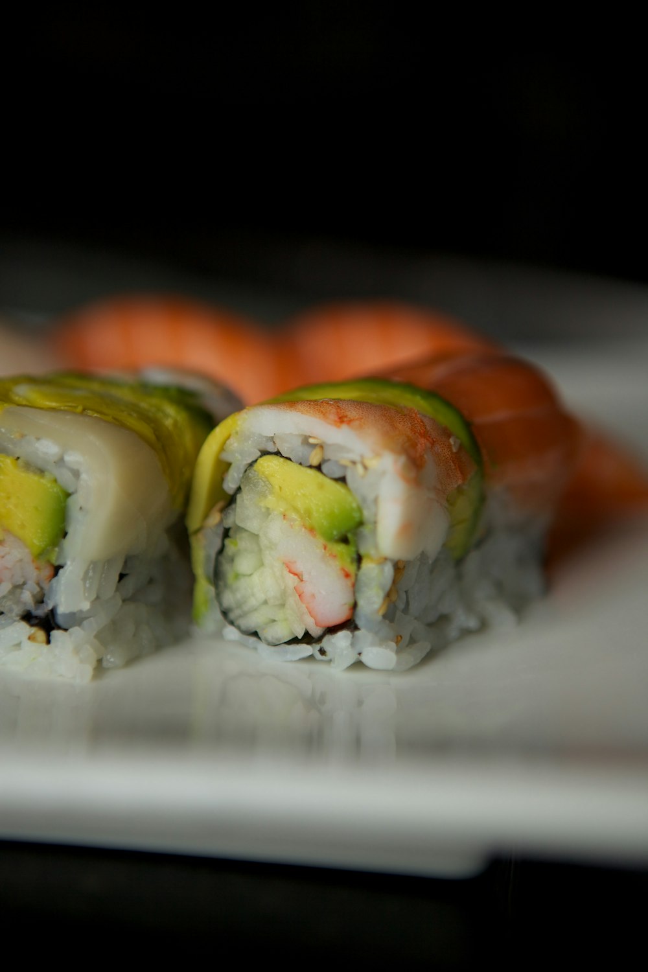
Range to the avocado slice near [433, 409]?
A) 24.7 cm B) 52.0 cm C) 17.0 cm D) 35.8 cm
A) 24.7 cm
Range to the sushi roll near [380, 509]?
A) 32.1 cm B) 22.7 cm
B) 22.7 cm
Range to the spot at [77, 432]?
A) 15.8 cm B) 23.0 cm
B) 23.0 cm
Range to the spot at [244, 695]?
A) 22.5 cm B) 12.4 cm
A) 22.5 cm
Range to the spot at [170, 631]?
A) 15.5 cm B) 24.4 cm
B) 24.4 cm
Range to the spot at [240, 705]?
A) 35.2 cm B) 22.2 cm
B) 22.2 cm
